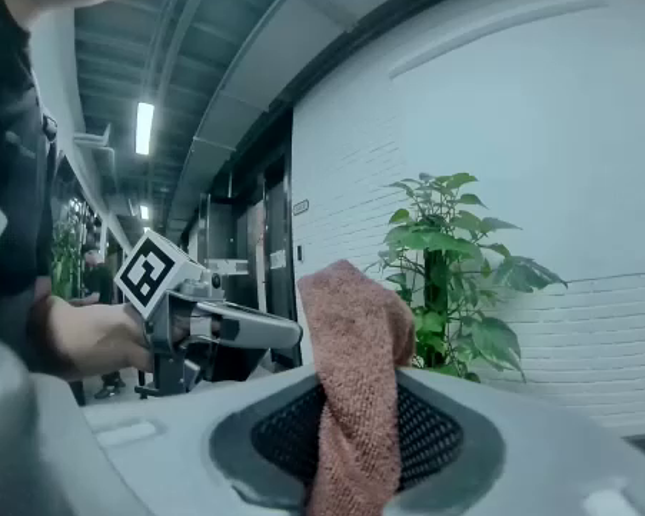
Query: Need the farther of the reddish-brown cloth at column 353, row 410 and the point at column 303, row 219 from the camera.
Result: The point at column 303, row 219 is more distant.
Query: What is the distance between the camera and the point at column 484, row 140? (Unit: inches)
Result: It's 35 inches away.
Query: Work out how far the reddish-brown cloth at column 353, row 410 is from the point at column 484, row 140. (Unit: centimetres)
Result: Looks like 139 centimetres.
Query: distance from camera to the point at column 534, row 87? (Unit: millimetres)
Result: It's roughly 631 millimetres from the lens.
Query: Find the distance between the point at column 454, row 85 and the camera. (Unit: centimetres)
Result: About 99 centimetres from the camera.
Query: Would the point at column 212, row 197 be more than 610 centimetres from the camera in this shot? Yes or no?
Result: no
